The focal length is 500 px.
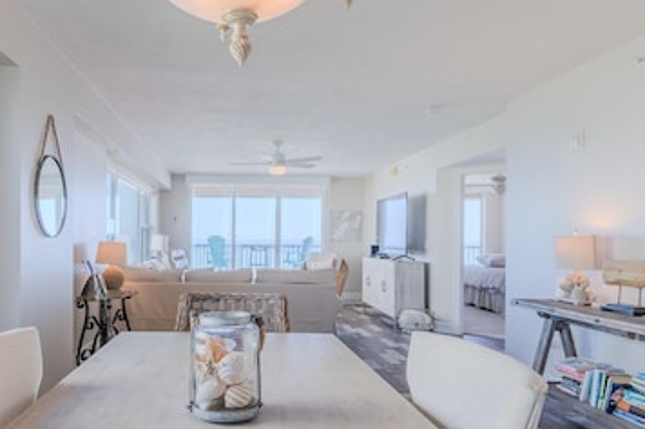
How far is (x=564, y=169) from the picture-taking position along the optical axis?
4136 millimetres

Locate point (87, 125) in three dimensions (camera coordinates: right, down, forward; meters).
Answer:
(-1.89, -0.71, 3.80)

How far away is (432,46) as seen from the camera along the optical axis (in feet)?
11.0

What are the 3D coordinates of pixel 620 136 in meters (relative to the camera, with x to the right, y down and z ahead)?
(1.82, -0.48, 3.60)

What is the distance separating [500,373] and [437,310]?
19.6 feet

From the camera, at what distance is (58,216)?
3.02 metres

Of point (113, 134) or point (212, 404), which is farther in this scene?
point (113, 134)

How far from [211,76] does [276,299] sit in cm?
205

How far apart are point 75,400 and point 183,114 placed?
13.1 ft

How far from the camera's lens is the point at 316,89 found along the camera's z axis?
13.8ft

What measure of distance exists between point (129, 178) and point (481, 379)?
6.64 meters

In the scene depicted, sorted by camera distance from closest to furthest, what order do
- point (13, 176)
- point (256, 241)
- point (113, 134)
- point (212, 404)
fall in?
point (212, 404) → point (13, 176) → point (113, 134) → point (256, 241)

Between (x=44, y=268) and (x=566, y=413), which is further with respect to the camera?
(x=566, y=413)

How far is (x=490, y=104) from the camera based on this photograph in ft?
15.9

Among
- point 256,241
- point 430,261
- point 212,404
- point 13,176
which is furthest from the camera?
point 256,241

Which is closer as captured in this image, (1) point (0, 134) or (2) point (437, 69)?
(1) point (0, 134)

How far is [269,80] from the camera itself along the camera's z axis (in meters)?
3.89

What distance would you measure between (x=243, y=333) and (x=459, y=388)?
1.81 ft

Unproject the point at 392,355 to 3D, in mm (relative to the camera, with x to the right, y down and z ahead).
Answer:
(647, 1418, 5150)

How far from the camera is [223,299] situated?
7.54 ft

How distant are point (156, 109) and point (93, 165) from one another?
90cm

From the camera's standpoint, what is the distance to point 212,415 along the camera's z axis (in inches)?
43.1

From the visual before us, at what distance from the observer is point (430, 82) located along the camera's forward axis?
162 inches
